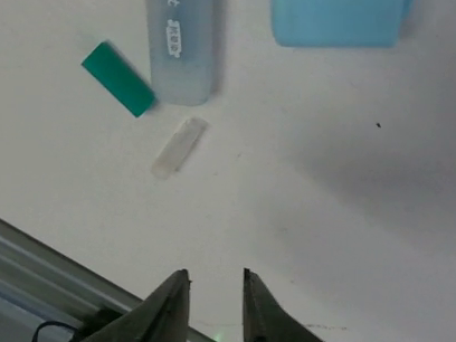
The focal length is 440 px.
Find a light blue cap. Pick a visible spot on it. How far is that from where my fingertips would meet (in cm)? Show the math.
Where the fingertips would meet: pixel (214, 281), depth ≈ 14.9 cm
Light blue cap: pixel (339, 6), depth ≈ 13.8 cm
Forward = object depth − fingertip depth = 13.8 − 14.9 = -1.1 cm
Right of the fingertips ≈ 4.0 cm
Down from the fingertips ≈ -8.8 cm
Total distance = √(forward² + right² + down²) = √((-1.1)² + 4.0² + (-8.8)²) = 9.7 cm
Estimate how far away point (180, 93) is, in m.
0.172
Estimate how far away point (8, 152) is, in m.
0.226
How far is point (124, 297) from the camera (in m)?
0.299
